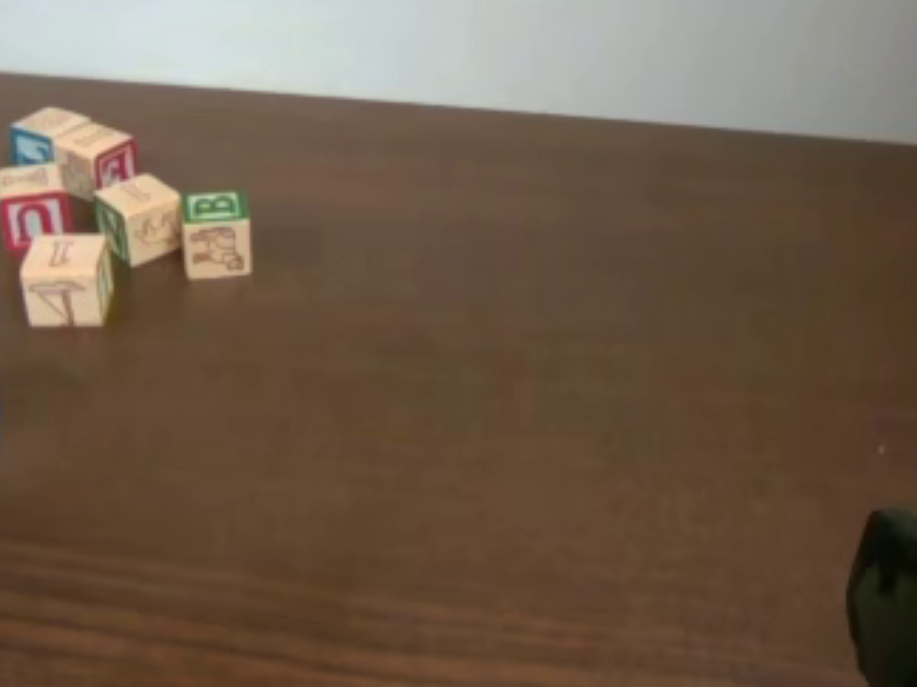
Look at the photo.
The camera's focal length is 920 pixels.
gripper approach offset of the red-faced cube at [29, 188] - 328 mm.
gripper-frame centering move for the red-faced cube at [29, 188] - 180 mm to the left, 100 mm down.
